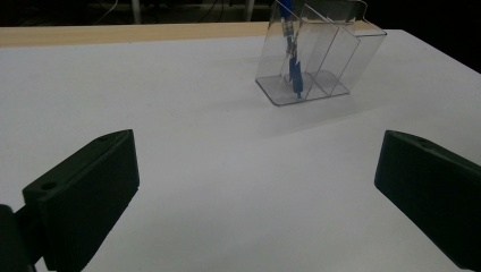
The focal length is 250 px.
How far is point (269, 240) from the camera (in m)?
0.185
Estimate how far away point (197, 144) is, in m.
0.236
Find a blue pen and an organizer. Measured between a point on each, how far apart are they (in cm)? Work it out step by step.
Blue pen: pixel (296, 69), depth ≈ 26.5 cm
Organizer: pixel (322, 42), depth ≈ 24.9 cm
Gap in the image plane ≈ 3.3 cm
Depth gap = 26.5 - 24.9 = 1.6 cm
Total distance = √(gap in the image plane² + depth gap²) = √(3.3² + 1.6²) = 3.7 cm
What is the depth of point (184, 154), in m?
0.225
